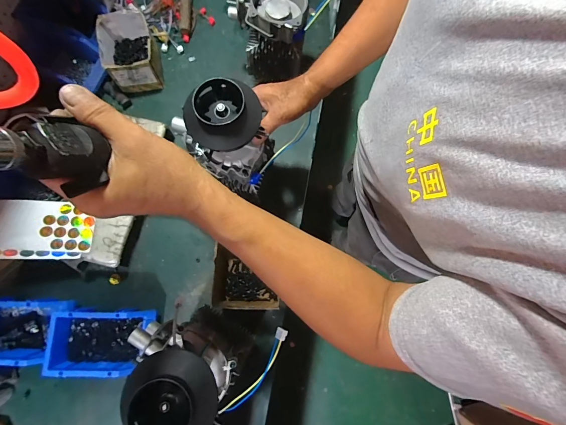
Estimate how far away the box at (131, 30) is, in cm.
71.9
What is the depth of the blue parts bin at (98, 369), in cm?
59.3
